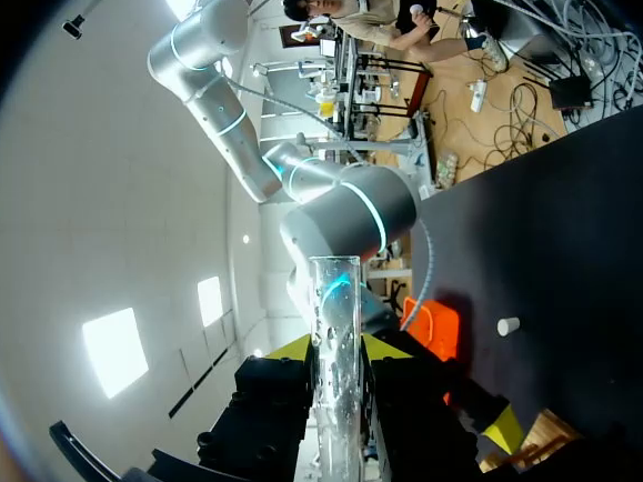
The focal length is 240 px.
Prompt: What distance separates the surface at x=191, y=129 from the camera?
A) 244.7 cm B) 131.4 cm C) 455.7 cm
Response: A)

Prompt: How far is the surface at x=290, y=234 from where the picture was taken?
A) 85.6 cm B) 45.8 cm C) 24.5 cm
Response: C)

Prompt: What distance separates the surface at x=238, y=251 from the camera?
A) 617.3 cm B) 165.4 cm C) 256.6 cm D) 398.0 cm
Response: D)

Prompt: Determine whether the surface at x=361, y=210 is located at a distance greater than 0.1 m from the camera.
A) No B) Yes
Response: B)

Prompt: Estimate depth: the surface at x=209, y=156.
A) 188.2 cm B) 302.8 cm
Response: B)

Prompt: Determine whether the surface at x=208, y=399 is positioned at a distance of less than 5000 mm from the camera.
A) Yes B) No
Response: A)

